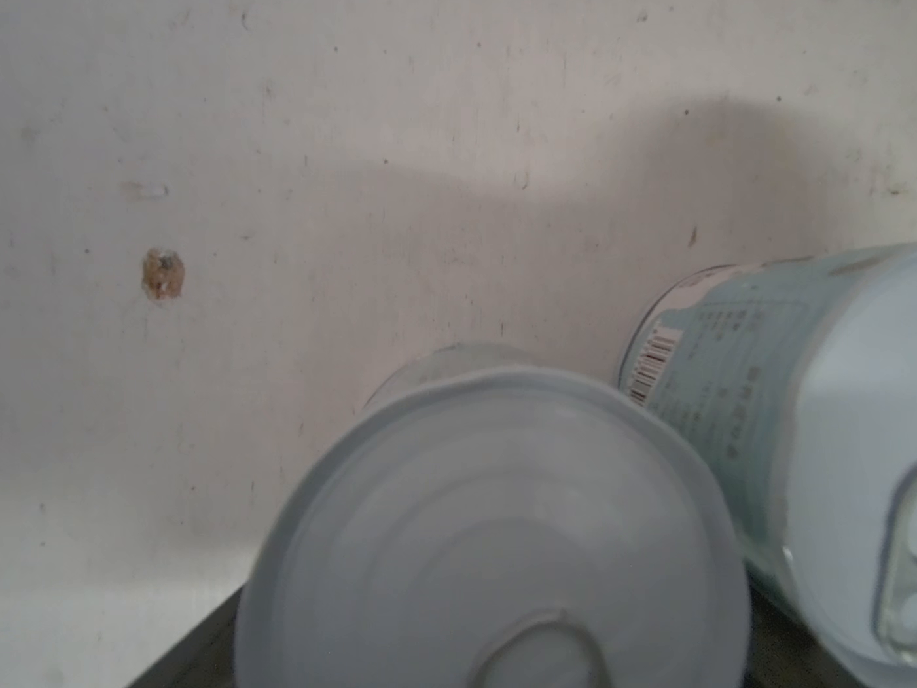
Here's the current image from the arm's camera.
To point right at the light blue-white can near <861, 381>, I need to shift 6.0 cm to the right and 5.1 cm up.
